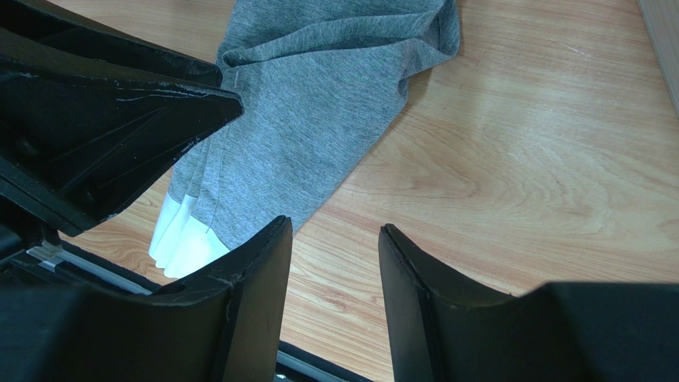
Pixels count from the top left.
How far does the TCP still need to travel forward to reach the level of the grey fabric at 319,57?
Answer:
~5.0 cm
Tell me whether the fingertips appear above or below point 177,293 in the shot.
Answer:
Above
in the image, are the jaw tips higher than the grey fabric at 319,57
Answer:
No
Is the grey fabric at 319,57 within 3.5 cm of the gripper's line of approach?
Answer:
No
